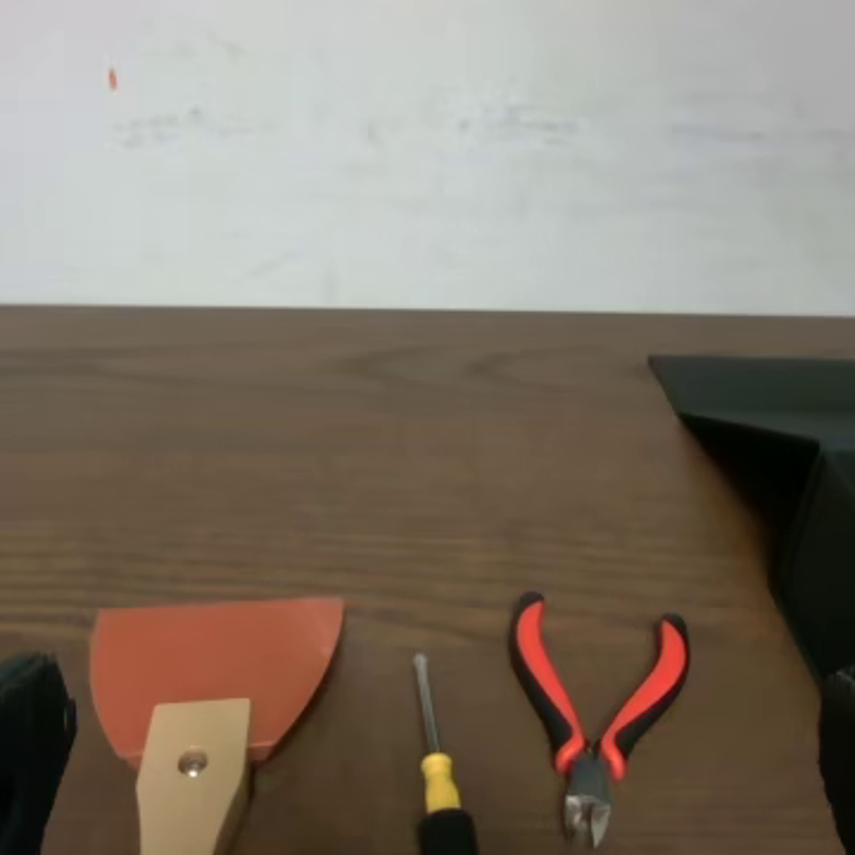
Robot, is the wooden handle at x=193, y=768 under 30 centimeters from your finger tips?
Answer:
Yep
